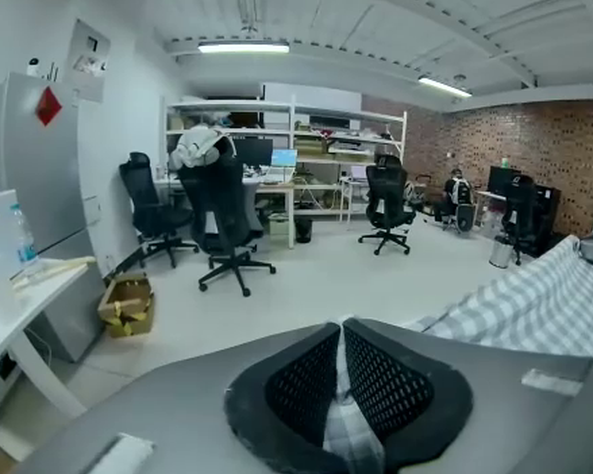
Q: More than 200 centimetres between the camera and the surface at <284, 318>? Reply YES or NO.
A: NO
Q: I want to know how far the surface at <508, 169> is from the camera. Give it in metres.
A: Approximately 1.971 metres
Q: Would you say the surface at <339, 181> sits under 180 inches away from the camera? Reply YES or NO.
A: YES
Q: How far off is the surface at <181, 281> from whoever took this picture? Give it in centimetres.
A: Approximately 171.1 centimetres
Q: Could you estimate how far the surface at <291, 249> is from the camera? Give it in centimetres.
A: Approximately 233.9 centimetres
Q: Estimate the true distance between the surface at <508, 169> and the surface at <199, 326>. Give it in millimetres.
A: Approximately 4204 millimetres
